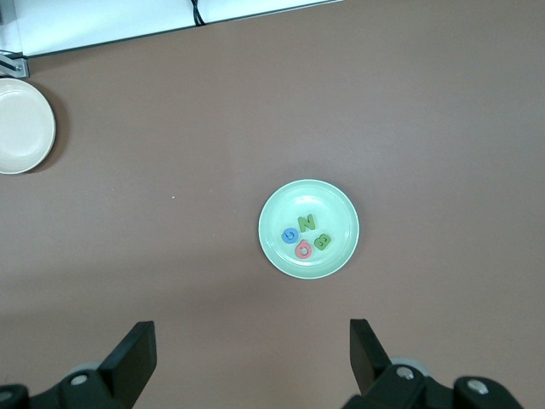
the mint green plate depth estimate	675 mm
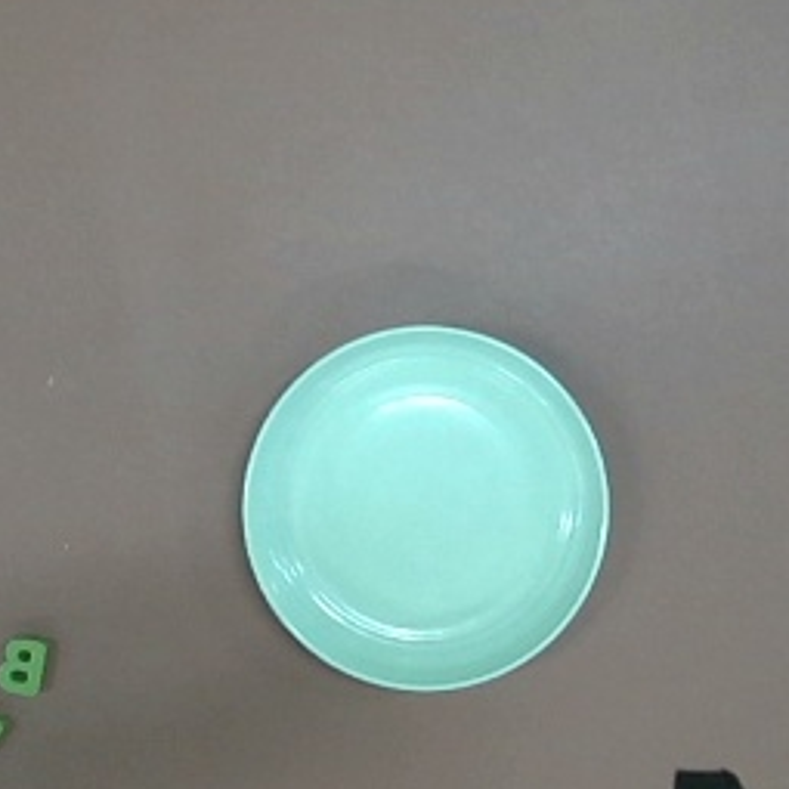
the mint green plate depth estimate	670 mm
